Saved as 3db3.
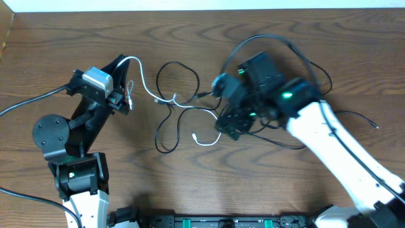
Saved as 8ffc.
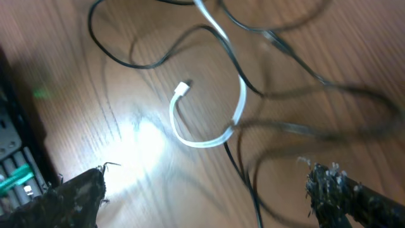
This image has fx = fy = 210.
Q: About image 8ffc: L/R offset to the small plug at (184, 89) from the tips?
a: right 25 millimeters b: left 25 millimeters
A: b
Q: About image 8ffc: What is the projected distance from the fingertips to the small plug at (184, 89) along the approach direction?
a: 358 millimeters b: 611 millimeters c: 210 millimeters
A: c
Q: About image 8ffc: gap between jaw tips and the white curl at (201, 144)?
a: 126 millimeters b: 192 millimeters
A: b
